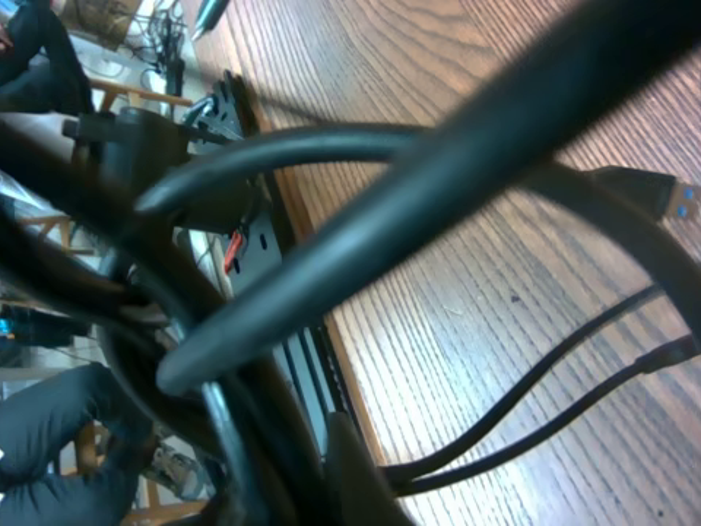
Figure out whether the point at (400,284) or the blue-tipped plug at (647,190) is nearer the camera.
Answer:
blue-tipped plug at (647,190)
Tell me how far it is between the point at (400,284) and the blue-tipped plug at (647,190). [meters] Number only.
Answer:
0.152
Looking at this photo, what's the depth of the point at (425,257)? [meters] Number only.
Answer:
0.322
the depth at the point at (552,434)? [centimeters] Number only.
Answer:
25.8
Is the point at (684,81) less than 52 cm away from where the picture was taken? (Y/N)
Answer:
Y
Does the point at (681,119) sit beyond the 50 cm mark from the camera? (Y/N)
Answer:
N
